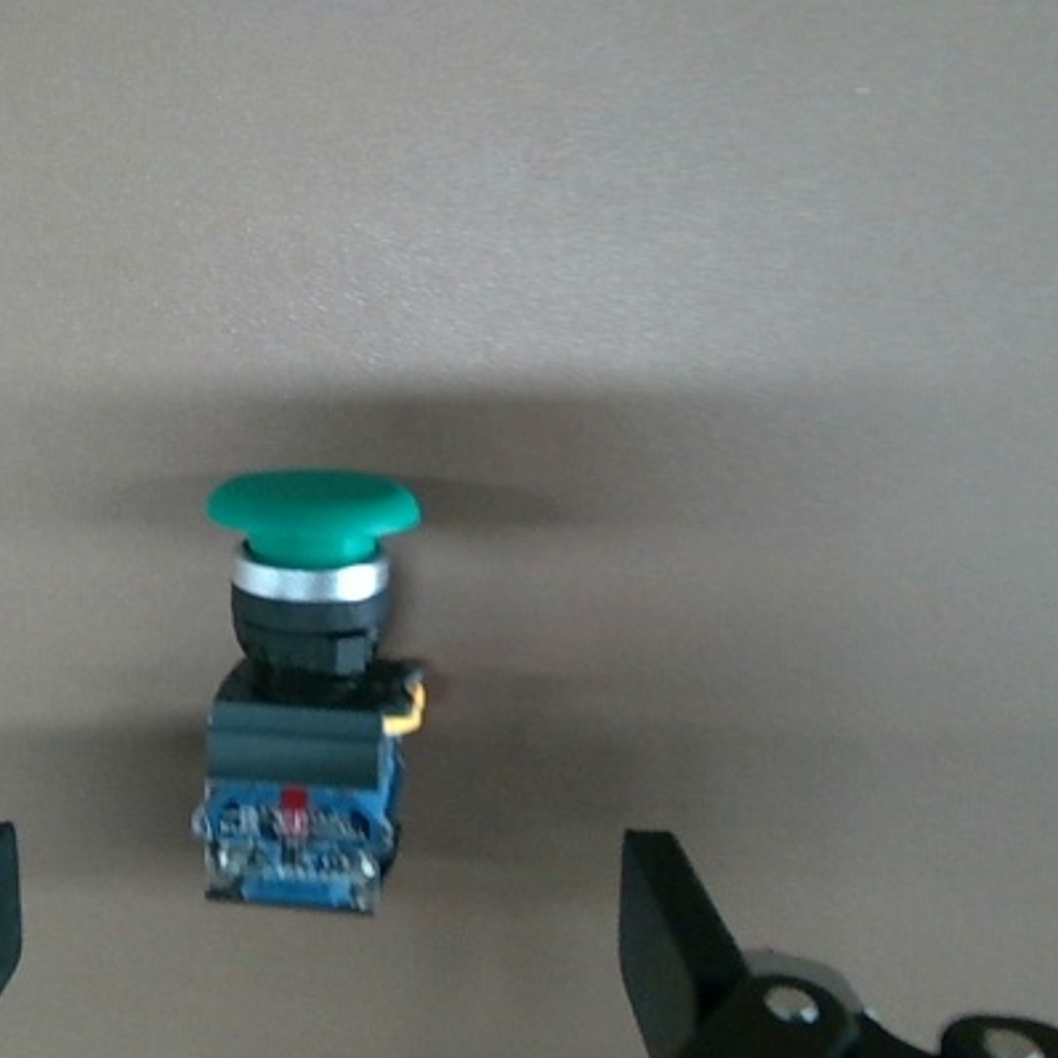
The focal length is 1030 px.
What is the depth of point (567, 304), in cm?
19.9
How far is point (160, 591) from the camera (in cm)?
21.5
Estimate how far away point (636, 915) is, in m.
0.14
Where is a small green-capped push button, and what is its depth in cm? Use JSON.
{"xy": [317, 519], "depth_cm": 17.8}
